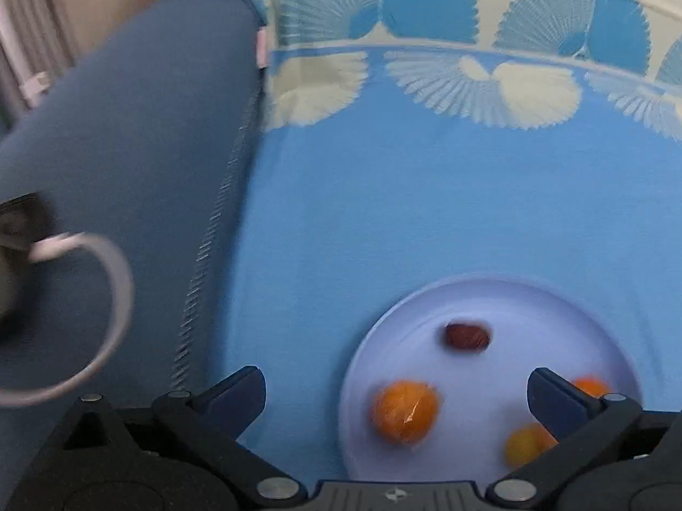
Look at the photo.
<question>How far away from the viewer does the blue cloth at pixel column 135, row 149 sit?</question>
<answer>20.8 centimeters.</answer>
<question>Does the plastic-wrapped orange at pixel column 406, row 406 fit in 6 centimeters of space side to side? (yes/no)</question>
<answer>Yes.</answer>
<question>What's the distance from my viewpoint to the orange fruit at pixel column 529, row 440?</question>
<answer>21.2 centimeters.</answer>
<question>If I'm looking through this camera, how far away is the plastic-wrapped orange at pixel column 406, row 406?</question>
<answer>21.7 centimeters.</answer>
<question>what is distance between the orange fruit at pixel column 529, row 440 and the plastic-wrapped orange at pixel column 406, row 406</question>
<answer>7.6 centimeters.</answer>
